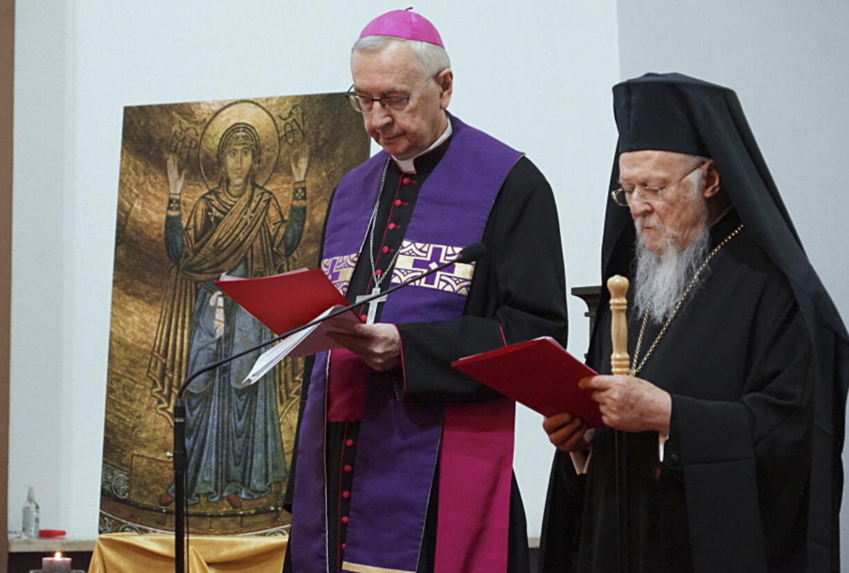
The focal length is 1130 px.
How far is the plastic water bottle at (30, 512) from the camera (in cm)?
566.4
